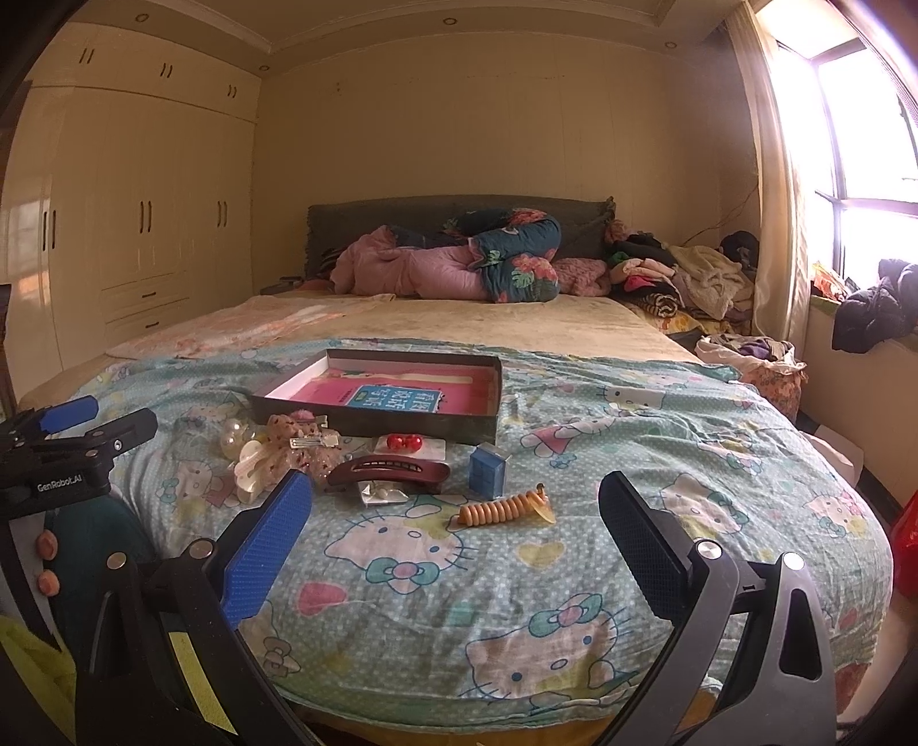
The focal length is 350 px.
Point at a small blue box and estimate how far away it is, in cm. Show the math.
Pixel: (488, 471)
Edge pixels: (467, 470), (506, 475)
Span in pixels = √((506 − 467)² + (475 − 470)²) = 39 px
True span ≈ 3.4 cm
Depth = focal length × true span ÷ span in pixels = 350 × 3.4 ÷ 39 = 30.5 cm
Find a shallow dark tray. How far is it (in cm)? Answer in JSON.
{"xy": [402, 426], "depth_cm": 36.5}
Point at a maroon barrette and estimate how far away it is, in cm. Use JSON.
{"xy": [391, 474], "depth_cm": 28.9}
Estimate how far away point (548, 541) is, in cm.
24.4
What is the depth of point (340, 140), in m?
2.25
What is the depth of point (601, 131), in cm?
194.1
